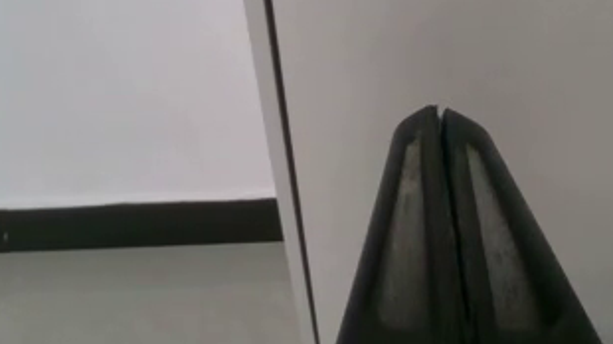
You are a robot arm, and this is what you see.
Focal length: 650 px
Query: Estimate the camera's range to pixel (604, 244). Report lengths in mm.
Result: 444 mm.
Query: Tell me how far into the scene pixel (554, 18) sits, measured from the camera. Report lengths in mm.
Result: I'd estimate 325 mm.
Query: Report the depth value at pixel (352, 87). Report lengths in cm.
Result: 36.1 cm, roughly.
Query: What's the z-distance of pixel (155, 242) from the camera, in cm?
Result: It's about 91.8 cm away.
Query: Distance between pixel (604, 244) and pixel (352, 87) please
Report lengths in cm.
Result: 22.7 cm or so.
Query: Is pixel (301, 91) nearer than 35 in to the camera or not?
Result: Yes
